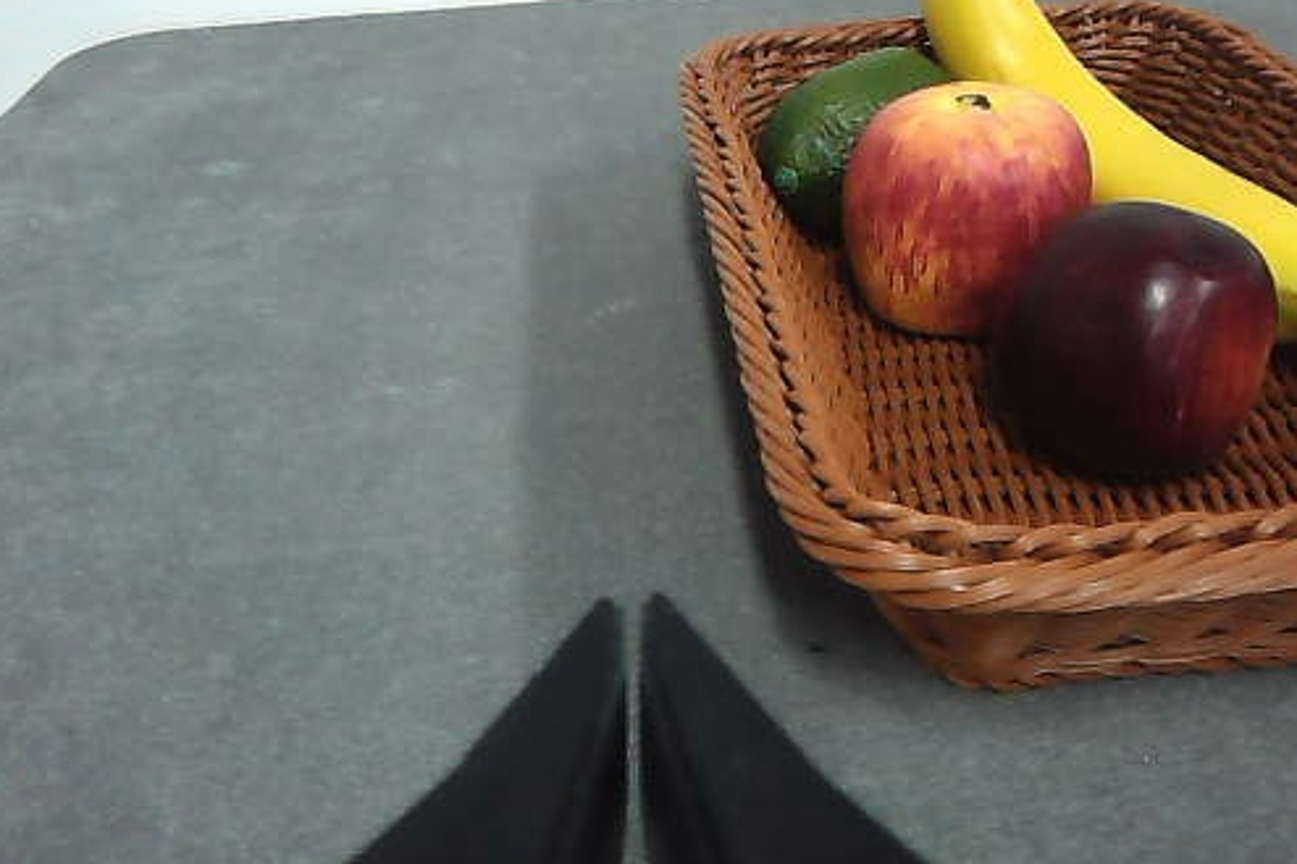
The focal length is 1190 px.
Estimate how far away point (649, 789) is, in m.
0.113
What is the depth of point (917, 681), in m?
0.262
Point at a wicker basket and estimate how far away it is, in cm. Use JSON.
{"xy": [825, 476], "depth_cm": 22.4}
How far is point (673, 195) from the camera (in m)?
0.476
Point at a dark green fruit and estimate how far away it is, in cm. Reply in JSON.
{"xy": [830, 124], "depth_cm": 38.3}
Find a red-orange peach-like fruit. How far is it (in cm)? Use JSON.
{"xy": [962, 203], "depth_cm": 31.8}
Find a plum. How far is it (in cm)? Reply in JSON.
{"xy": [1132, 337], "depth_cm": 26.5}
